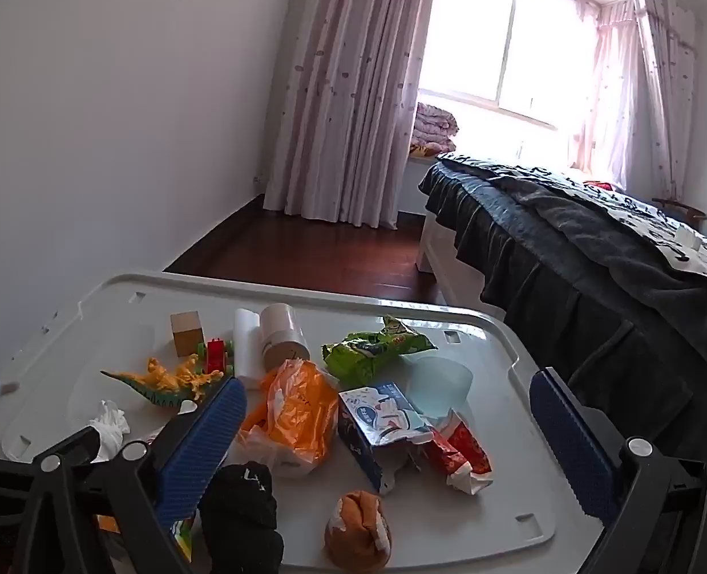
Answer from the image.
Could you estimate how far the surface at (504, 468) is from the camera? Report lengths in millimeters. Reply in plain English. The distance between the lens and the surface at (504, 468) is 271 millimeters.
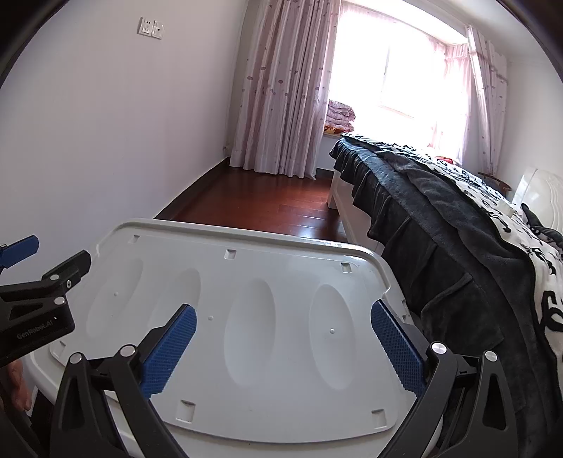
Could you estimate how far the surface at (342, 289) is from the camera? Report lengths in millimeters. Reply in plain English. The distance between the lens and the surface at (342, 289) is 368 millimeters.
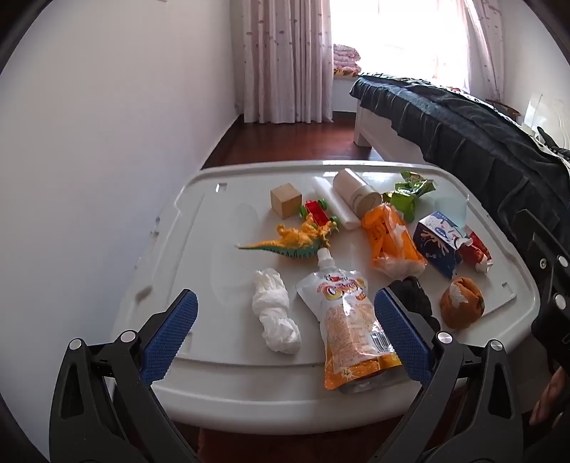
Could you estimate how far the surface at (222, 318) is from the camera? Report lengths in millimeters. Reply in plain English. The distance between the lens and the surface at (222, 318) is 214 millimeters.
